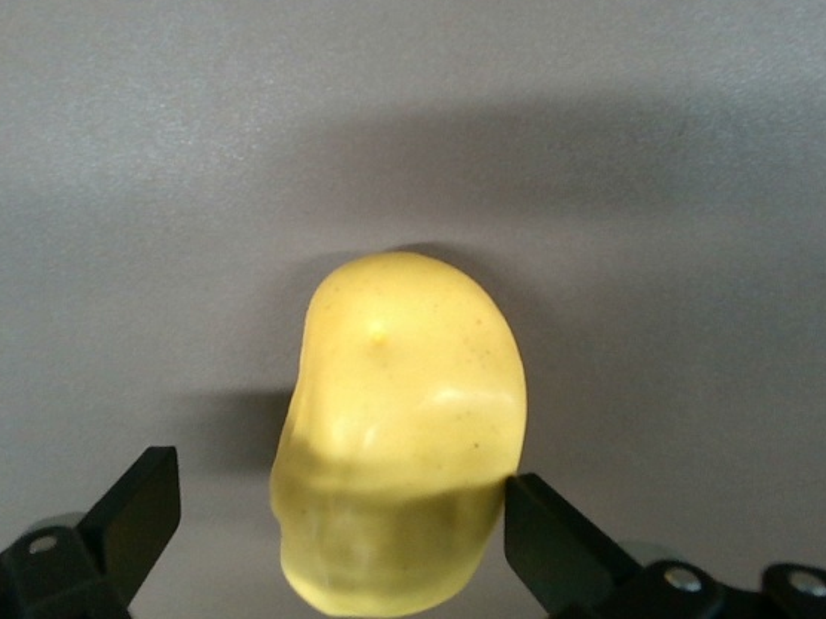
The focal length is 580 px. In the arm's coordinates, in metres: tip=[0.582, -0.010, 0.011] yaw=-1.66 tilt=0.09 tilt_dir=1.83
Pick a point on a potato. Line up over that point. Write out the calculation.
Potato: at (398, 429)
Going straight down, the gripper lands at: (348, 486)
Error right in the picture ≈ 0.017 m
Error up in the picture ≈ 0.029 m
Picture right, in the arm's axes = (cos(yaw), sin(yaw)) = (cos(-1.66), sin(-1.66)) = (-0.089, -0.996)
Picture up, in the arm's axes = (-sin(yaw), cos(yaw)) = (0.996, -0.089)
Move = error right × picture right + error up × picture up = 0.017 × (-0.089, -0.996) + 0.029 × (0.996, -0.089) = (0.027, -0.020) m
Target = tip + move = (0.582, -0.010) + (0.027, -0.020) = (0.609, -0.030) m
Length of the move = √(0.027² + (-0.020)²) = 0.034 m
Lined up before moving (within 0.02 m)? 0.034 ≥ 0.02, so no
